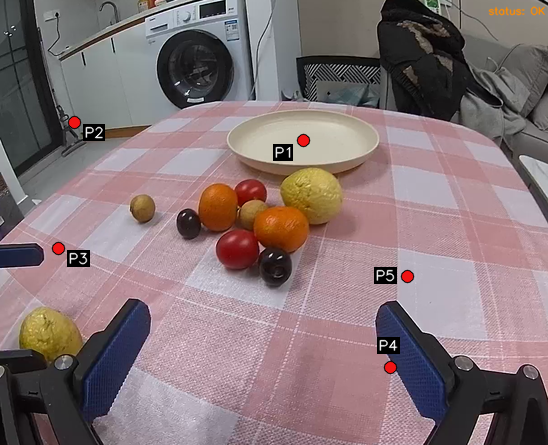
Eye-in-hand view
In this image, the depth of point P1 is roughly 0.4 m.
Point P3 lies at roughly 0.2 m from the camera.
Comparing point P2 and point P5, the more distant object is point P2.
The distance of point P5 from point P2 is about 2.5 m.
